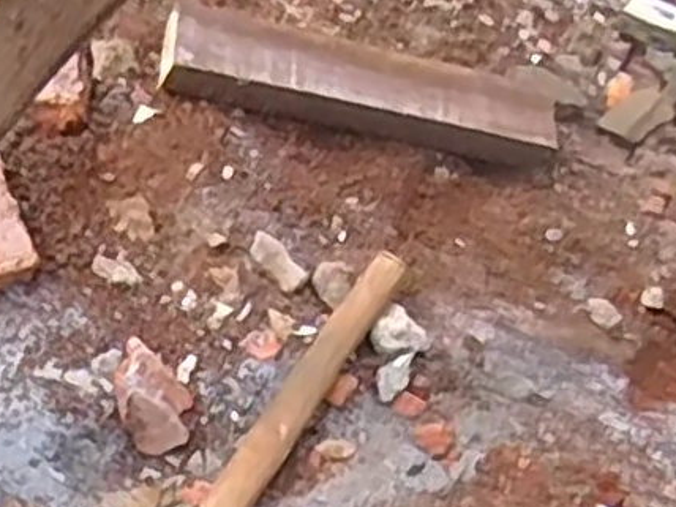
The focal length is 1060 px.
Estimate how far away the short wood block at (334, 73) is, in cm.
83.8
